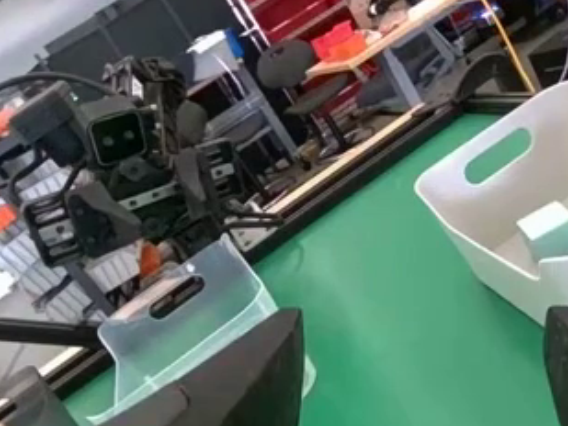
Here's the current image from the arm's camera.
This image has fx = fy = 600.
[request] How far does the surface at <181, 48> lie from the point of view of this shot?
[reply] ~14.3 feet
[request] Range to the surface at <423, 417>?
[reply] ~1.1 feet
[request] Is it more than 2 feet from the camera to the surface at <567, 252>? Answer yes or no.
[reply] no
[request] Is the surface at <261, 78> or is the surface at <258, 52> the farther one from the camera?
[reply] the surface at <258, 52>
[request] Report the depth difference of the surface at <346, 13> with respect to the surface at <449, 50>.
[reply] ~2.2 feet
